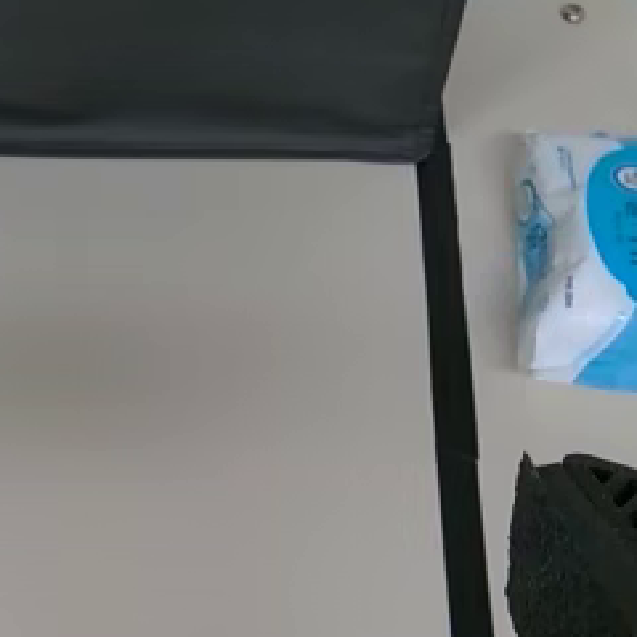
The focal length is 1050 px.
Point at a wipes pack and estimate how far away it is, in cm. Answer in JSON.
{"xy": [619, 314], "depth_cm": 44.8}
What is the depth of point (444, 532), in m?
0.458
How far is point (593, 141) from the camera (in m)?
0.491
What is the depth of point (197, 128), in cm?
53.4
